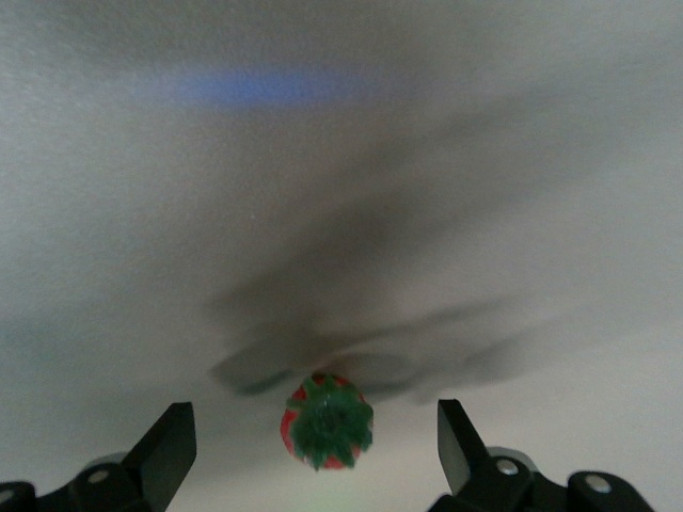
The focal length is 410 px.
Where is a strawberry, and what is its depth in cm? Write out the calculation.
Position in the image: (326, 427)
Edge pixels: (300, 458), (357, 388)
Span in the image = sqrt((357 - 300)^2 + (458 - 388)^2) = 90 px
Actual span ≈ 3.1 cm
Depth = focal length * actual span / span in the image = 410 * 3.1 / 90 = 14.1 cm
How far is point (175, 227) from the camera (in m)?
0.116
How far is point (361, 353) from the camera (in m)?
0.152
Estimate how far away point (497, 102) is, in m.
0.098
